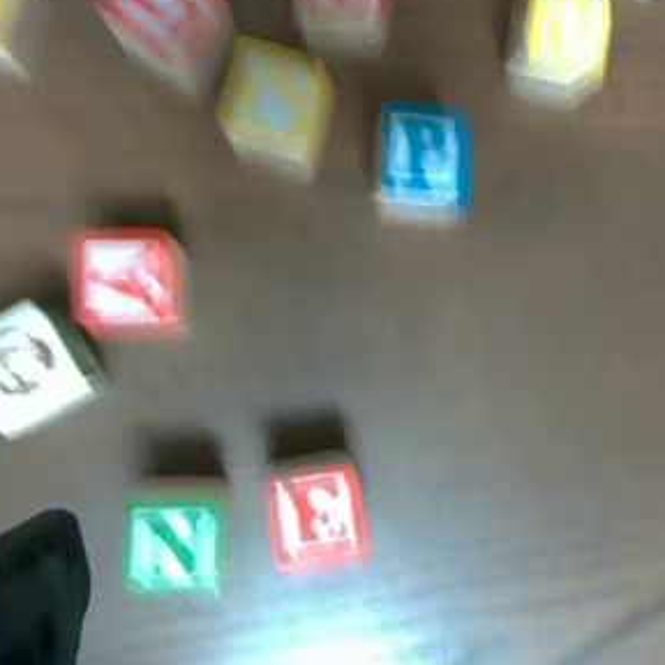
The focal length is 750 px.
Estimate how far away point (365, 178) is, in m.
0.284
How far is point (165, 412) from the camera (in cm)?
26.8
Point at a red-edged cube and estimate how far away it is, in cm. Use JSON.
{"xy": [317, 511], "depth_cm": 24.6}
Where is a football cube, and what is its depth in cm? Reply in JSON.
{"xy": [275, 102], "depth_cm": 24.6}
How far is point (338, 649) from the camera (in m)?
0.274
